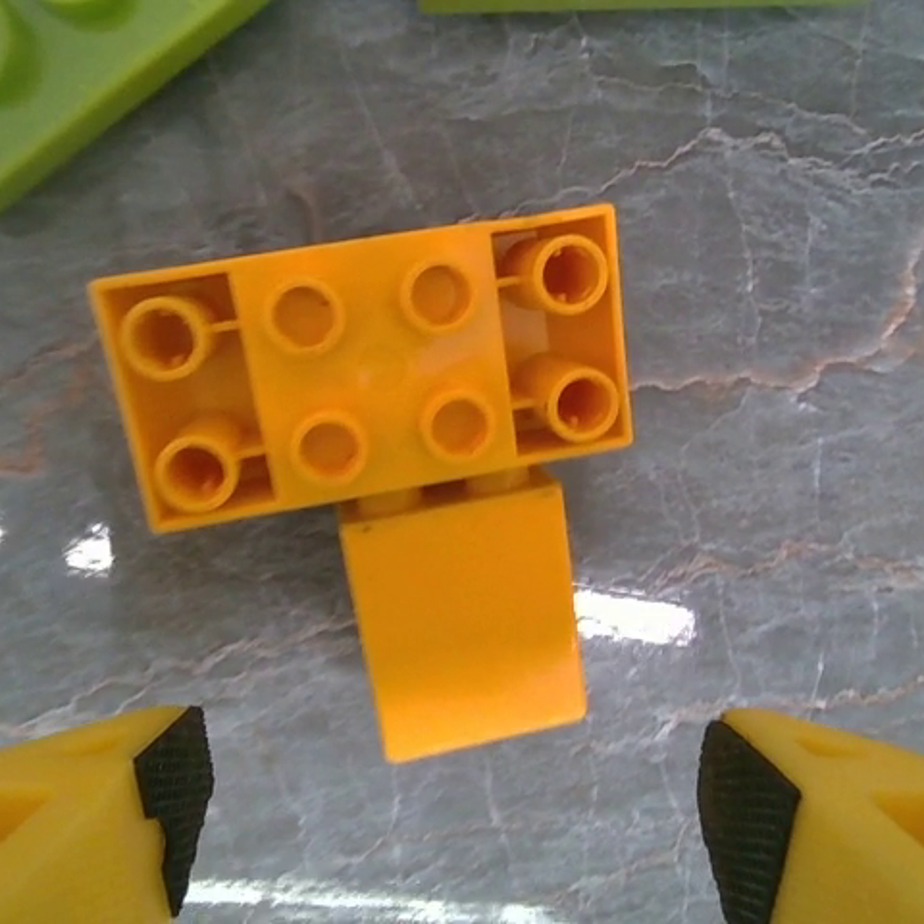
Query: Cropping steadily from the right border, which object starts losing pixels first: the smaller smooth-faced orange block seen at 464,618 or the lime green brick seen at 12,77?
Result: The smaller smooth-faced orange block.
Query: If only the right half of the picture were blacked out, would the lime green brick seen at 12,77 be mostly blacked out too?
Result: No.
